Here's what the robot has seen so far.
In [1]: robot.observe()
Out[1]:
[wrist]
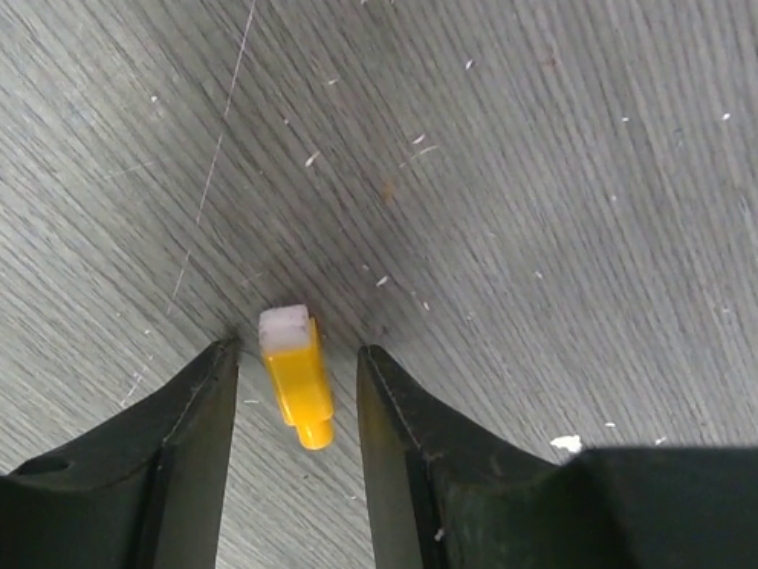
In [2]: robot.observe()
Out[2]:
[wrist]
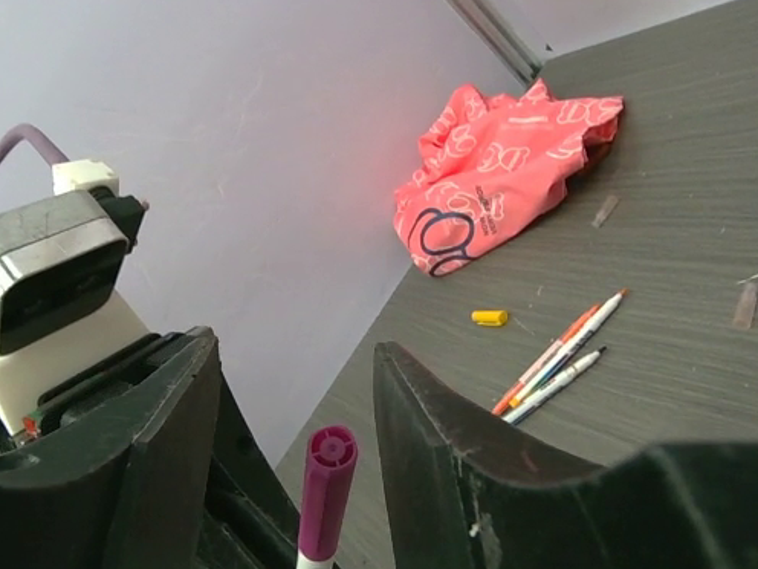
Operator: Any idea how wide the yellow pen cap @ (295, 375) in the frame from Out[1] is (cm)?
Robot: The width across the yellow pen cap @ (295, 375) in the frame from Out[1] works out to 1.2 centimeters.
